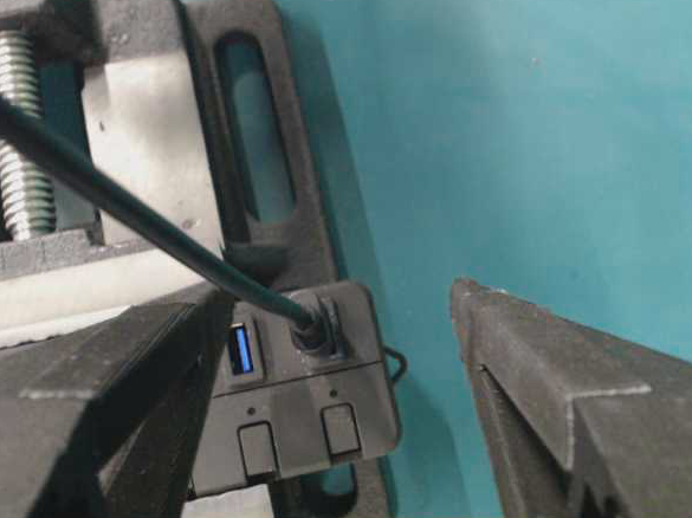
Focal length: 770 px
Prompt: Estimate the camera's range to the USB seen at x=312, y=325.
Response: 15.9 centimeters

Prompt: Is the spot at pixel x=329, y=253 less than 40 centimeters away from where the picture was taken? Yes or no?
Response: Yes

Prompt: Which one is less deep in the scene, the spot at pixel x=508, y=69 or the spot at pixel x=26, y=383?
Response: The spot at pixel x=26, y=383

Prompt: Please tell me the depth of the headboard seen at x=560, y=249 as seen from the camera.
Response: Not visible

